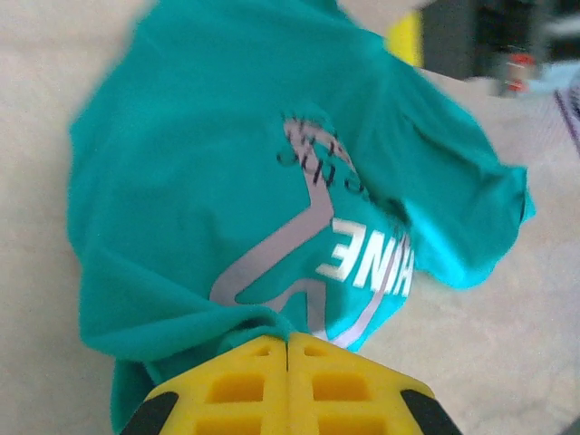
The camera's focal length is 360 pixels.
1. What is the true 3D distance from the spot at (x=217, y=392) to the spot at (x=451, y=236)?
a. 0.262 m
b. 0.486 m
a
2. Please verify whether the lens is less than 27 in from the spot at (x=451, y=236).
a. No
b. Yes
b
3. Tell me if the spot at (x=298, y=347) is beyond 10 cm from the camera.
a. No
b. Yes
a
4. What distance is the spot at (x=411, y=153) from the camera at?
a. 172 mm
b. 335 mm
b
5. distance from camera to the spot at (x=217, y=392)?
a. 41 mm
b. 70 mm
b
